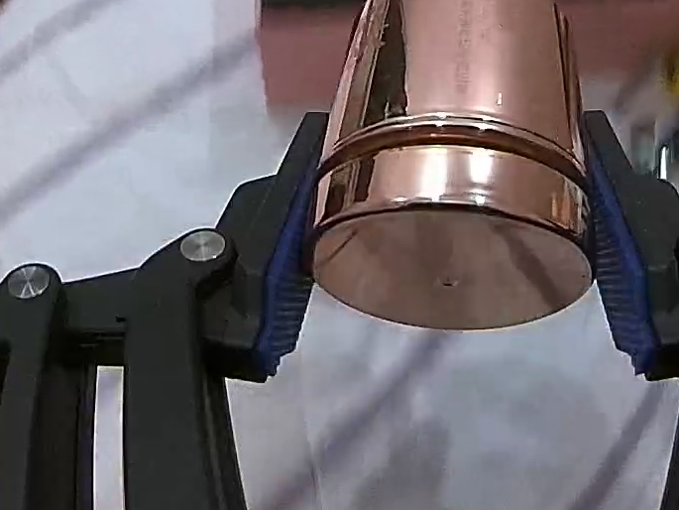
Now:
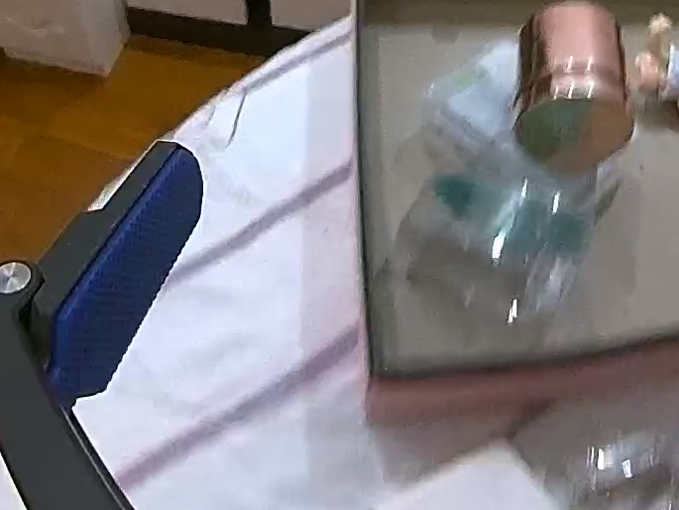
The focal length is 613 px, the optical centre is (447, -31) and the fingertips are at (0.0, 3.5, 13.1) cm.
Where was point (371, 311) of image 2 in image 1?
out of view
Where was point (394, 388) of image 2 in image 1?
[288, 22]
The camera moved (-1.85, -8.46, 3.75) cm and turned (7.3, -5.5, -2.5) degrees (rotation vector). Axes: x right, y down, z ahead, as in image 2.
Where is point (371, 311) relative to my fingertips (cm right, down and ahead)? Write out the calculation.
Match in image 1: out of view, so can't triangulate
Depth by eye ≈ 15.9 cm
Right of the camera ≈ -2.2 cm
Down from the camera ≈ 10.0 cm
Offset = (right, down, depth) - fingertips = (-2.2, 10.0, 15.9) - (0.0, 3.5, 13.1) = (-2.2, 6.5, 2.8) cm
If I closed now, would that point be between the fingertips? no
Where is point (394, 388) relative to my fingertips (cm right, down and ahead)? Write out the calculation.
Match in image 1: (288, 22)
Lens distortion: too large to triangulate
Depth by eye ≈ 14.7 cm
Right of the camera ≈ -1.5 cm
Down from the camera ≈ 12.1 cm
Offset = (right, down, depth) - fingertips = (-1.5, 12.1, 14.7) - (0.0, 3.5, 13.1) = (-1.5, 8.6, 1.6) cm
If I closed now, would that point be between the fingertips? no
